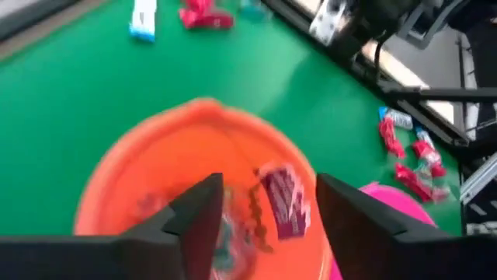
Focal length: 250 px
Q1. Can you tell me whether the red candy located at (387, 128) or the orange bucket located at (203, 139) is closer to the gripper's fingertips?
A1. orange bucket

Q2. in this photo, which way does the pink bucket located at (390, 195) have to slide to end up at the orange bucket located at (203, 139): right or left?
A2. left

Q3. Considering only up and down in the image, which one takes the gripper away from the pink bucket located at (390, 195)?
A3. up

